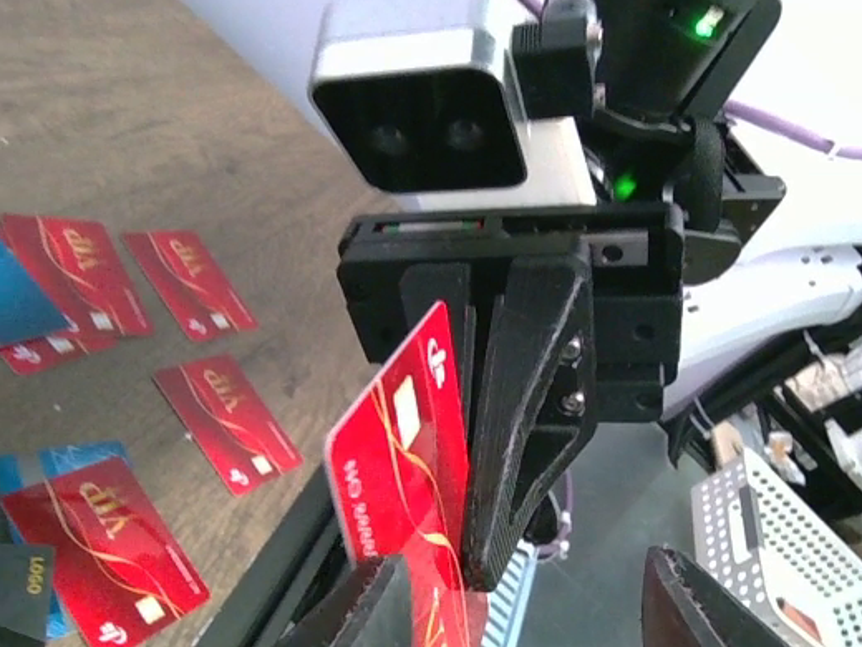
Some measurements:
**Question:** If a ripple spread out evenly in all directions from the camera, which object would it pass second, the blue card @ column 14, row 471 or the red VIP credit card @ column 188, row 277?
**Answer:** The red VIP credit card.

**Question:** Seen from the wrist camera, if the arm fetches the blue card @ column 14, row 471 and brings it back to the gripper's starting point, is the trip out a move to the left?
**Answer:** Yes.

